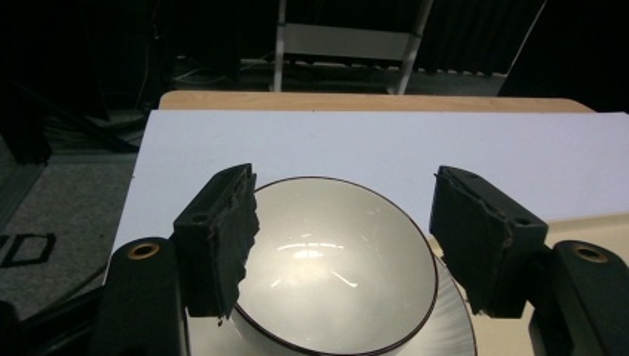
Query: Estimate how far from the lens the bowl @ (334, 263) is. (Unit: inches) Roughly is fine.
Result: 9
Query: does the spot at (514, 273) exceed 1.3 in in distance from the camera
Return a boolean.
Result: true
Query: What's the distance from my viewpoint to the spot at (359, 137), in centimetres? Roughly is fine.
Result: 40
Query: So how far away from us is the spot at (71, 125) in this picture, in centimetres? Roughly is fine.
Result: 117
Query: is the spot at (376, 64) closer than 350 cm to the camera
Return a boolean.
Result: true
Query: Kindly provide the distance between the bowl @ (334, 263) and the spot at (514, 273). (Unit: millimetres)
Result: 165
